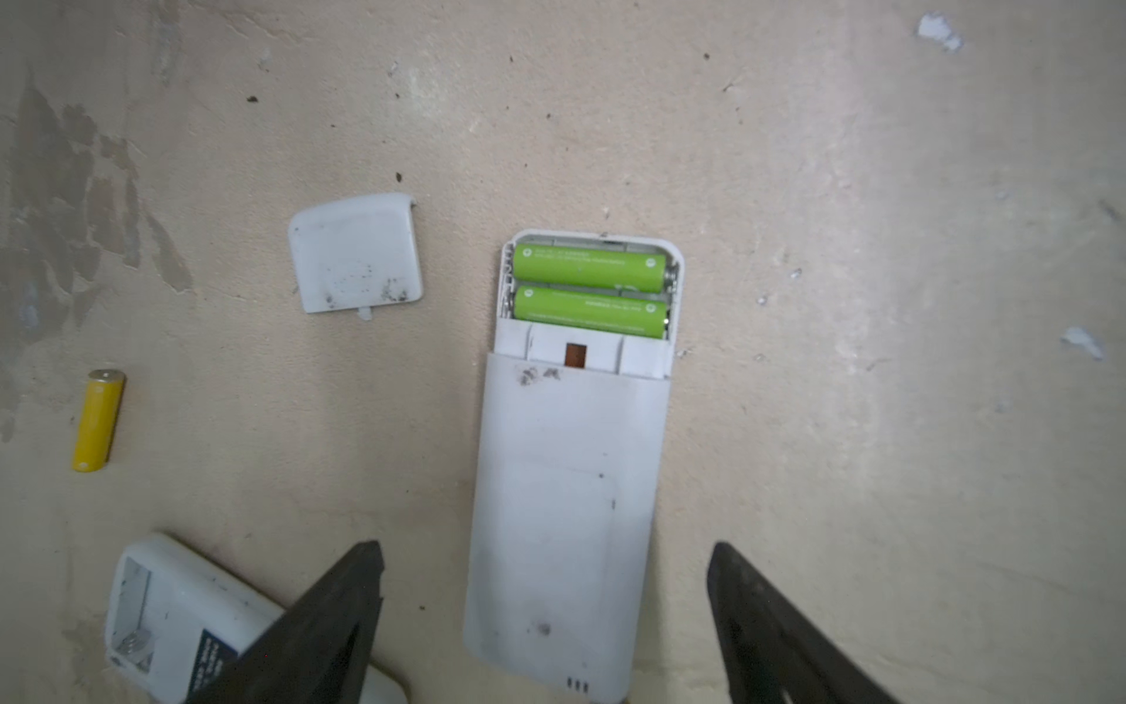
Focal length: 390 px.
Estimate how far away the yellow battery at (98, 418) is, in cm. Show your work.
Actual size: about 4.5 cm
Opposite edges: (87, 471), (109, 369)
Apparent size = sqrt((109 - 87)^2 + (471 - 369)^2) = 104 px
Depth = focal length * actual size / apparent size = 390 * 4.5 / 104 = 16.9 cm
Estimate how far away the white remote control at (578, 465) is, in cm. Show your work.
Actual size: about 5.3 cm
Opposite edges: (478, 454), (658, 474)
Apparent size = sqrt((658 - 478)^2 + (474 - 454)^2) = 181 px
Depth = focal length * actual size / apparent size = 390 * 5.3 / 181 = 11.4 cm
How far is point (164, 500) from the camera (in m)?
0.173
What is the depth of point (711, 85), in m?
0.111
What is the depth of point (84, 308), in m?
0.175
